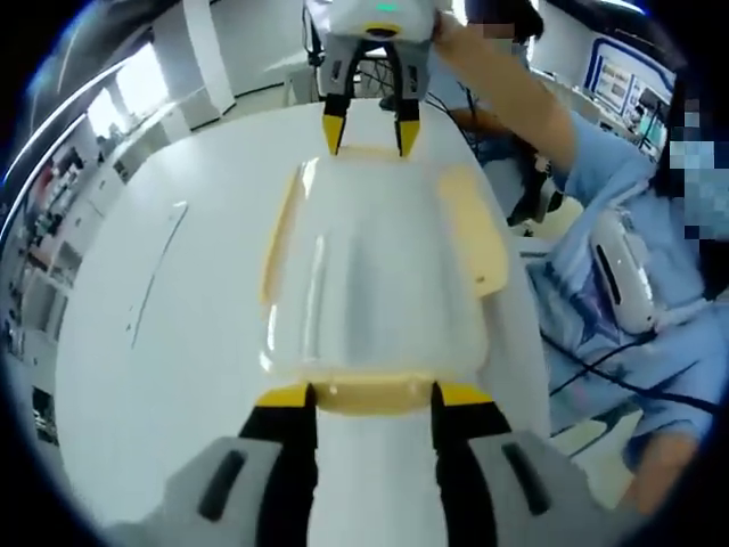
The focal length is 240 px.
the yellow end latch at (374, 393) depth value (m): 0.11
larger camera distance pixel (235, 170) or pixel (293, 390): pixel (235, 170)
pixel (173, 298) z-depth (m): 0.26
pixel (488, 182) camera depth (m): 0.35
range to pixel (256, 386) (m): 0.20
